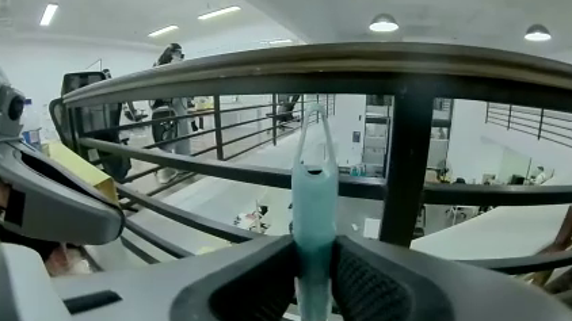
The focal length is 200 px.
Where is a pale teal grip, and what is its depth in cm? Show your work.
Position in the image: (315, 183)
Endpoints: (293, 214), (335, 214)
Size in pixels = 335 - 293 = 42 px
Physical size ≈ 2.0 cm
Distance = focal length · physical size / size in pixels = 200 · 2.0 / 42 = 9.5 cm
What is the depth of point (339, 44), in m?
0.289
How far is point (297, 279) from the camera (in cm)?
10.3
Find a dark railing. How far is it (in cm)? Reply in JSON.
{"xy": [414, 75], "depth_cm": 26.9}
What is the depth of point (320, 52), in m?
0.295
